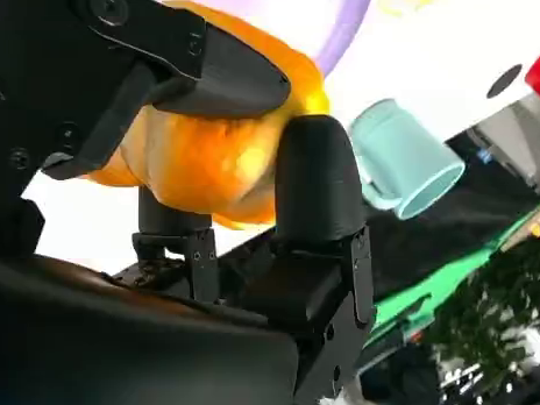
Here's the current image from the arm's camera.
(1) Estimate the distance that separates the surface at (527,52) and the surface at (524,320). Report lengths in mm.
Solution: approximately 4144 millimeters
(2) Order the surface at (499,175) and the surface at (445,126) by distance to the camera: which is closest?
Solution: the surface at (445,126)
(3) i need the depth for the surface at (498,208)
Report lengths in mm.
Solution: approximately 995 millimeters
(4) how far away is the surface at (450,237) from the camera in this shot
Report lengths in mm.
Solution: approximately 957 millimeters
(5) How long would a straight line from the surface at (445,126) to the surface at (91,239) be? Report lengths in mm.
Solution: approximately 443 millimeters
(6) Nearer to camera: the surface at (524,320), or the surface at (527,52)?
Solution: the surface at (527,52)
